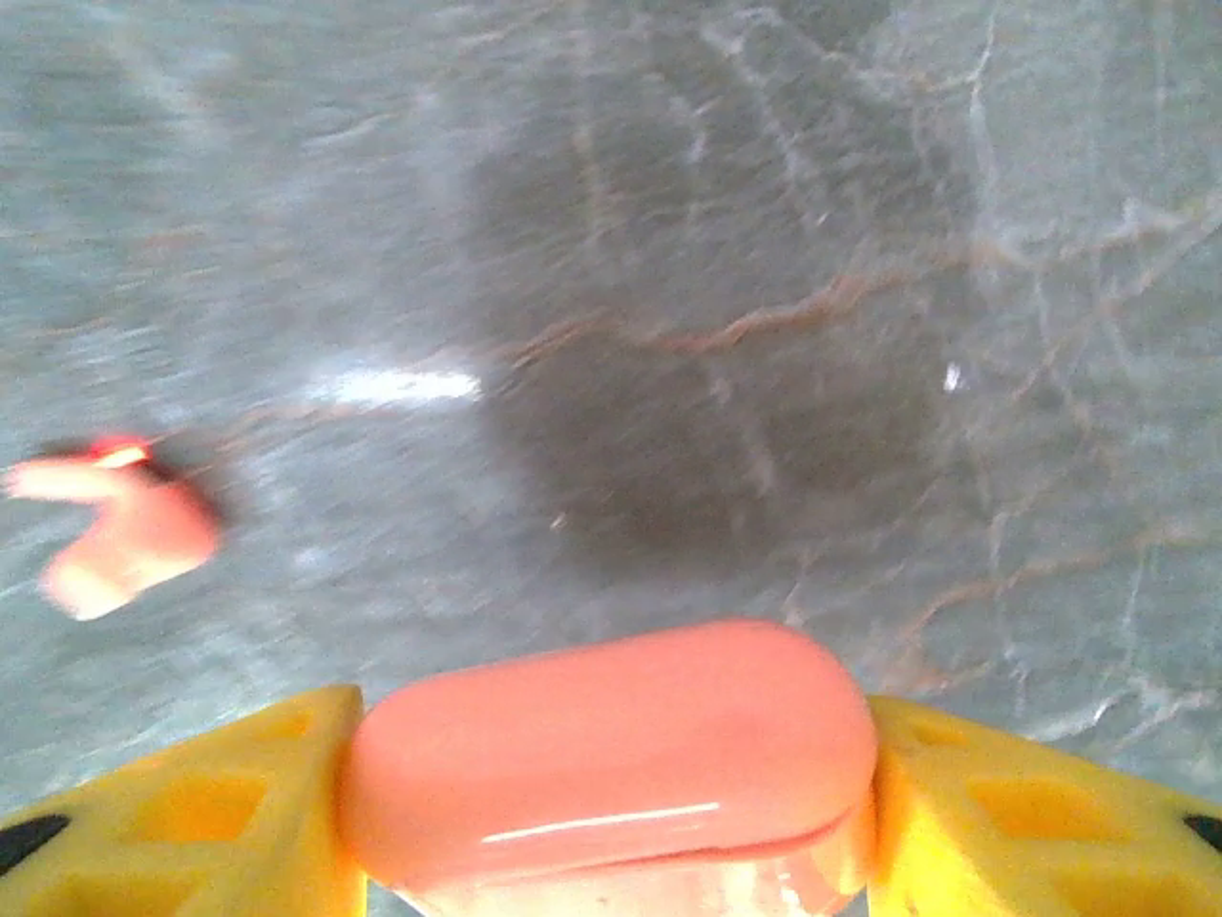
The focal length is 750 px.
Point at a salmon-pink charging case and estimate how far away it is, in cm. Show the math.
Location: (680, 772)
Edge pixels: (344, 767), (873, 767)
Apparent span = 873 - 344 = 529 px
Physical span ≈ 5.3 cm
Distance = focal length * physical span / apparent span = 750 * 5.3 / 529 = 7.5 cm
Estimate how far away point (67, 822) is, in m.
0.063
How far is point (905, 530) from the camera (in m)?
0.108
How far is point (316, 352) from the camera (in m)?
0.103
